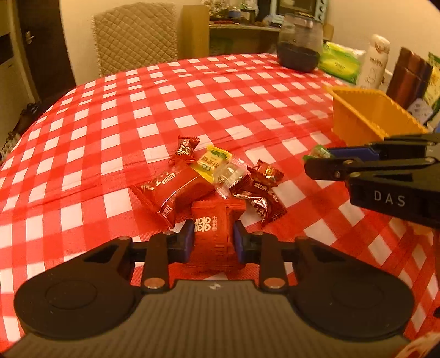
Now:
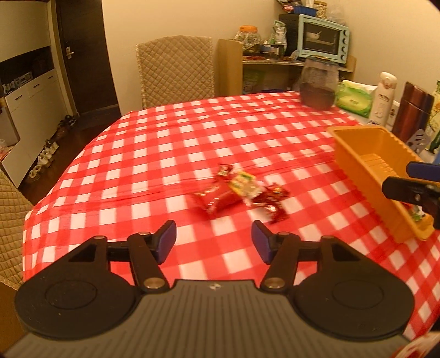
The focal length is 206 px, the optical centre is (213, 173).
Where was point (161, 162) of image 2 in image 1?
[102, 141]
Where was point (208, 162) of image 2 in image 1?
[163, 136]
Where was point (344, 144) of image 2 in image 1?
[348, 107]
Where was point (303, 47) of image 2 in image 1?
[276, 13]
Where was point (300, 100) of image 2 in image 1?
[278, 62]
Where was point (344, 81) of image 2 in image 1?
[327, 43]
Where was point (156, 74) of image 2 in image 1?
[113, 46]
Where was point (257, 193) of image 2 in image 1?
[237, 178]
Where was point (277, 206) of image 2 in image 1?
[269, 197]
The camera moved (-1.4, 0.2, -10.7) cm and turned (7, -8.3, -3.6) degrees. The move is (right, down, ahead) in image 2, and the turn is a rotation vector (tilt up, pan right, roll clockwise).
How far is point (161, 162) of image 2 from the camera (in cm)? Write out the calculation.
In image 1: (102, 141)
Lens distortion: too large to triangulate
Depth ≈ 38.4 cm
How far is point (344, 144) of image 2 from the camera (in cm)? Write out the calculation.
In image 1: (348, 107)
Lens distortion: too large to triangulate
Depth ≈ 30.0 cm
